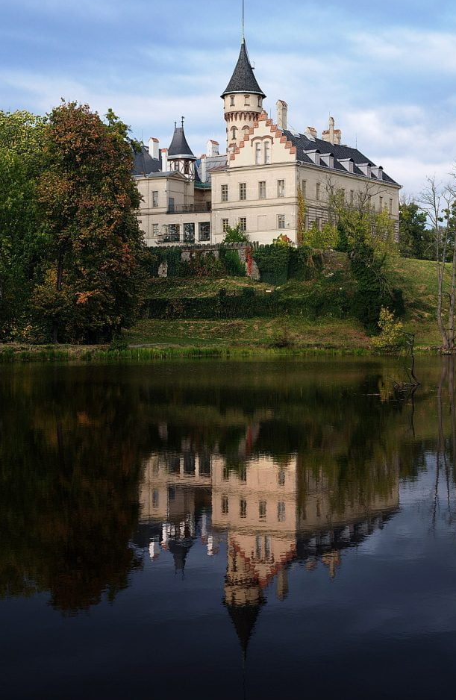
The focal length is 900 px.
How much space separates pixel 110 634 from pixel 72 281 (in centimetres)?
4795

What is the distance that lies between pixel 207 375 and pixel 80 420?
16465 mm

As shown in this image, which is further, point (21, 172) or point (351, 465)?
point (21, 172)

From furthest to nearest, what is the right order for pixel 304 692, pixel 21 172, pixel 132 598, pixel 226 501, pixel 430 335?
pixel 430 335 > pixel 21 172 > pixel 226 501 > pixel 132 598 > pixel 304 692

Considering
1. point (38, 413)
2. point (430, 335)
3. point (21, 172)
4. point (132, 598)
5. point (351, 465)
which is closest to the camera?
point (132, 598)

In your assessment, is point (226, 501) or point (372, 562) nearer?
point (372, 562)

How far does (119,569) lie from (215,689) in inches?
125

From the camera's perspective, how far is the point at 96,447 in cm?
1813

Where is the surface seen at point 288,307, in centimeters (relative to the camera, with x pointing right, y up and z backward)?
(466, 325, -6955)

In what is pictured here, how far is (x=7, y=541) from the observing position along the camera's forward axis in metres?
10.9

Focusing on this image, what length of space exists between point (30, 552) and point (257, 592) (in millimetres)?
2932

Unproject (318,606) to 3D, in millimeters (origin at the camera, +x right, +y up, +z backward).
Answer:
(863, -2449, -8649)

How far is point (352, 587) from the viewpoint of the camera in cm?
921

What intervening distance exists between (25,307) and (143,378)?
19.4m

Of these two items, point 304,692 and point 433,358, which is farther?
point 433,358

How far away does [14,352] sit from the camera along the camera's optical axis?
50.4 m

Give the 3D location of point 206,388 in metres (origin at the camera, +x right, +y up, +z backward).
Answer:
(-0.76, -1.35, -31.75)

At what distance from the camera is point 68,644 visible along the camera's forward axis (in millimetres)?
7767

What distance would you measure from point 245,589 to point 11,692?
2924 mm

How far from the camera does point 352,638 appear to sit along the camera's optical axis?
7.86m

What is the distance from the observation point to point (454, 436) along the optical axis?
777 inches

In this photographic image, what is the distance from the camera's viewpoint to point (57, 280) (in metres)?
54.7

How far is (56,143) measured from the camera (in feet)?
176
